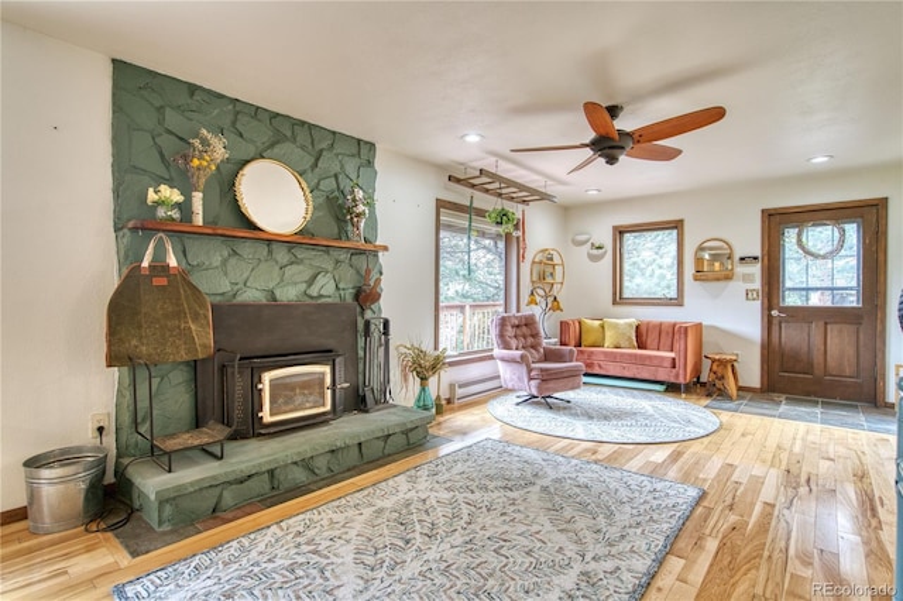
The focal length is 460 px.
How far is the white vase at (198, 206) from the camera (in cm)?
288.7
